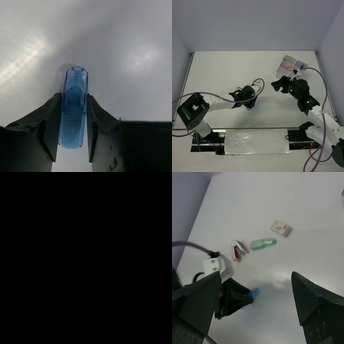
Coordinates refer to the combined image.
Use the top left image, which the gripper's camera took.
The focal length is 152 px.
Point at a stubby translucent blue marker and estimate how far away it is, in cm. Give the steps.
Position in the image: (73, 110)
Endpoints: (70, 148), (77, 66)
Size in pixels = sqrt((77 - 70)^2 + (148 - 66)^2) = 82 px
Physical size: about 7.8 cm
Distance = focal length * physical size / size in pixels = 152 * 7.8 / 82 = 14.5 cm
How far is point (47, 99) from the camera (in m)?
0.154
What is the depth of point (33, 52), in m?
0.140
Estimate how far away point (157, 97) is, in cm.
16.9
